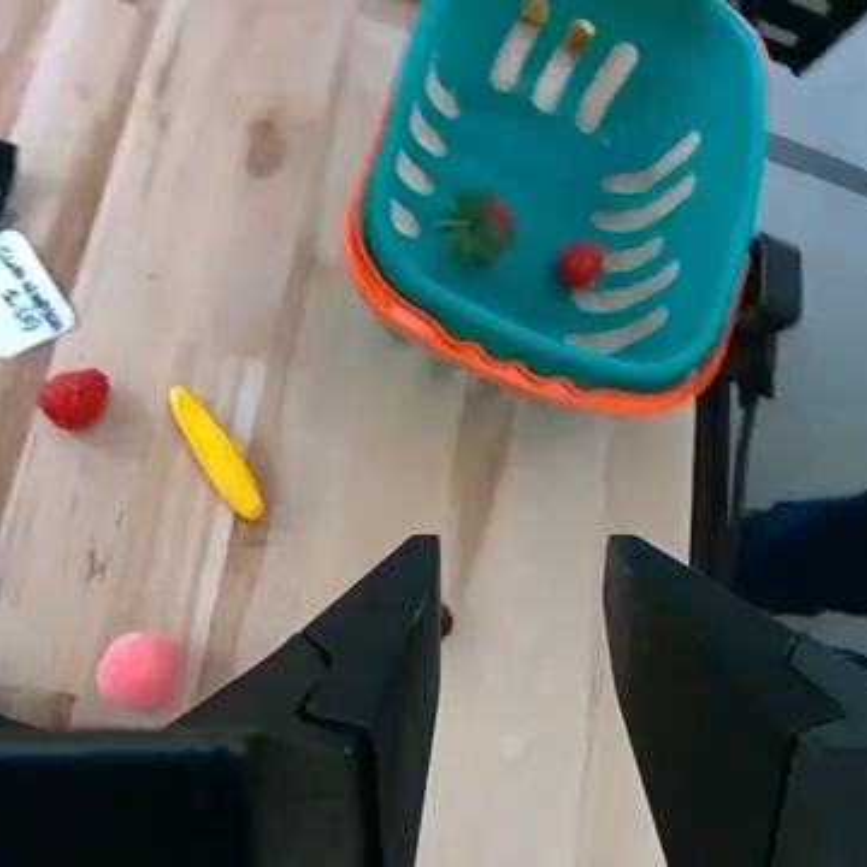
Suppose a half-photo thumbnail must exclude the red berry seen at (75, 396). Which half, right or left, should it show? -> right
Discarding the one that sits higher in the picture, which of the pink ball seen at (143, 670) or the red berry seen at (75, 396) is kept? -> the pink ball
